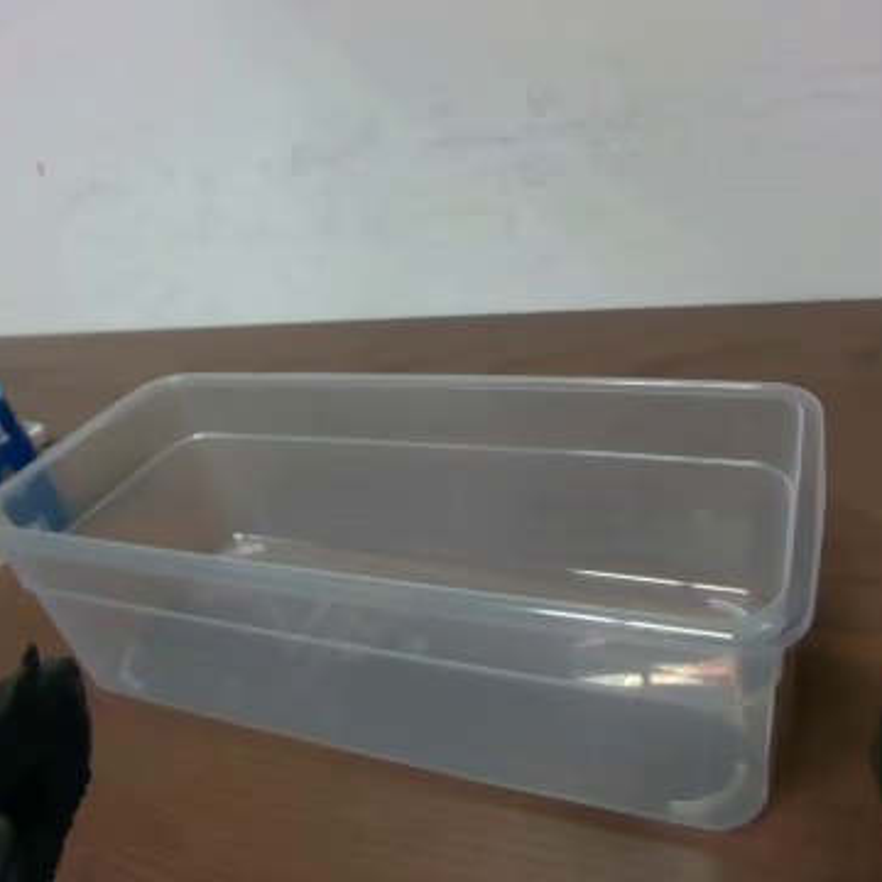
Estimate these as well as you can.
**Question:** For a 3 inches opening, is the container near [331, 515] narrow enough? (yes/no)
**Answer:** No.

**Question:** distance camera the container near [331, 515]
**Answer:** 403 millimetres.

